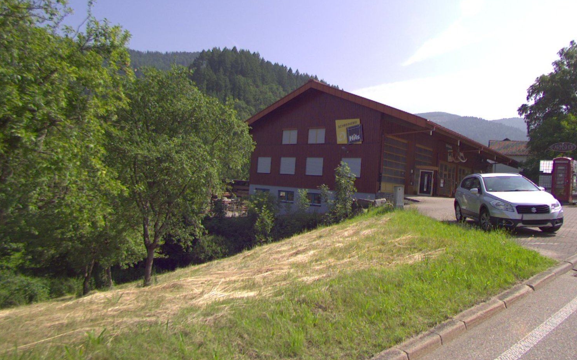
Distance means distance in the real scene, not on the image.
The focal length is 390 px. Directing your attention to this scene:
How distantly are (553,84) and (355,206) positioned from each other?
45.2 meters

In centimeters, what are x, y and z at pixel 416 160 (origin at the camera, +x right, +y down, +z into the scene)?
(1182, -174, 3530)

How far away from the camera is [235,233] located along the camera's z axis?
29215mm

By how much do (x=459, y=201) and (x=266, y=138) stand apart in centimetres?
2602

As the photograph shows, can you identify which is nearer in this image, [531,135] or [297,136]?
[297,136]

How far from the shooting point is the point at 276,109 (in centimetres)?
3583

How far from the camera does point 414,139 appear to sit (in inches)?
1338

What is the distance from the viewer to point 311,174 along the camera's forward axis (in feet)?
110

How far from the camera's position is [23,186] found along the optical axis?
237 inches

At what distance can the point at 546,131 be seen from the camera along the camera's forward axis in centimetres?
4630

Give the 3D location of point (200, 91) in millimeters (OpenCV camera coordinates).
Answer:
(-2815, -2719, 12325)

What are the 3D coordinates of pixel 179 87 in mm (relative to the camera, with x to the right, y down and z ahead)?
(-3481, -2848, 12372)

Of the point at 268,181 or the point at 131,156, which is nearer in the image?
the point at 131,156

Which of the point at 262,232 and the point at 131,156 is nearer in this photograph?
the point at 131,156

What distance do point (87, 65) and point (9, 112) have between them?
81.8 inches

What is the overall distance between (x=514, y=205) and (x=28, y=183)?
1030 cm

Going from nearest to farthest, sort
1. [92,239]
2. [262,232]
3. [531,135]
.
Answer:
[92,239] → [262,232] → [531,135]

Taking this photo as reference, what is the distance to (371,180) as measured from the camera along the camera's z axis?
29.6m

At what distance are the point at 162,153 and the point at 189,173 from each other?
1207mm

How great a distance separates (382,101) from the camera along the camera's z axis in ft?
93.2

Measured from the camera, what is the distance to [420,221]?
1164 centimetres

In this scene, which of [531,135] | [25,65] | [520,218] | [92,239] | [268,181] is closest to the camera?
[25,65]

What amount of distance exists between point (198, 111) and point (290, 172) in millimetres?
23432
